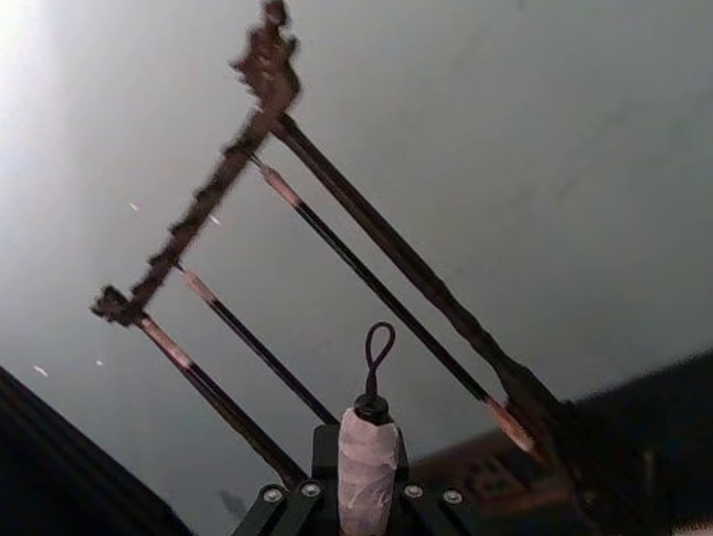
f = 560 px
1. Which is farther out, point (14, 368) or point (429, 239)?
point (14, 368)
2. Depth reading at point (592, 161)?
around 39.6 centimetres
3. Depth of point (329, 38) from the viewer?
around 42.6 centimetres
